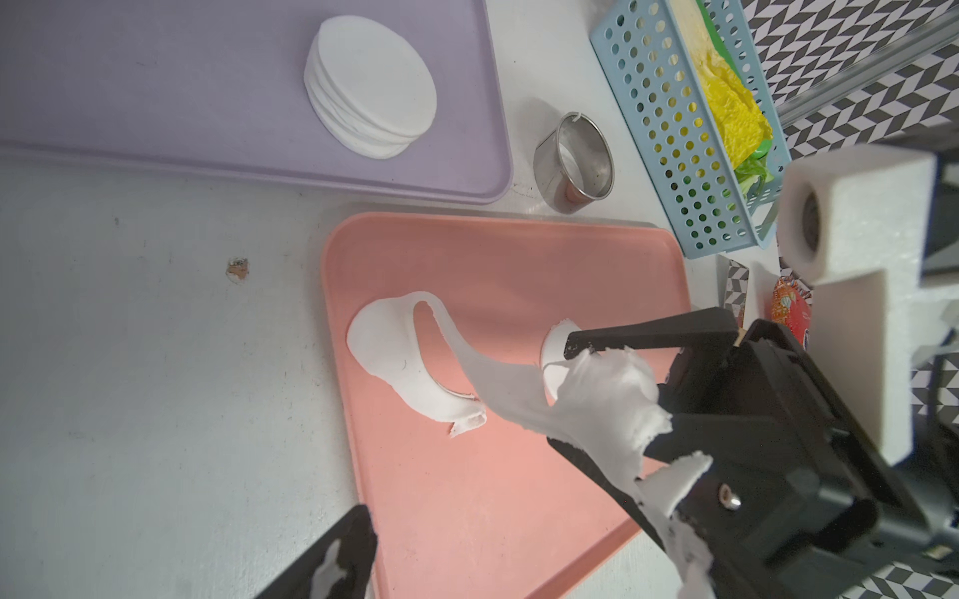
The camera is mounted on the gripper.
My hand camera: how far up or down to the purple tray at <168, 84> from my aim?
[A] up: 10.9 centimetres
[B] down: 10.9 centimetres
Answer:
[A]
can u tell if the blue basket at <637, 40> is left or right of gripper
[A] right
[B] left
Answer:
[A]
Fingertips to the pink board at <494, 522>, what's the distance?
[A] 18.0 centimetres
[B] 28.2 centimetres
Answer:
[A]
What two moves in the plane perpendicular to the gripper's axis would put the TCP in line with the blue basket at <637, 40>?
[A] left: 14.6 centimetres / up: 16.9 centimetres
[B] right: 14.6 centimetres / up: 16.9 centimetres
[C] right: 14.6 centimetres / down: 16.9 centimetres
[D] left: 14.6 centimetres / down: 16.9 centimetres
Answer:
[B]
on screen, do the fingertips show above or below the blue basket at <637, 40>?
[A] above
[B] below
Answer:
[B]
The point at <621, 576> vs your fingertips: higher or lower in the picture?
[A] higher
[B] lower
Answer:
[B]
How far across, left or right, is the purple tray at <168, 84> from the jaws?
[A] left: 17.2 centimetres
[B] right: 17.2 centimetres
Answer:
[A]
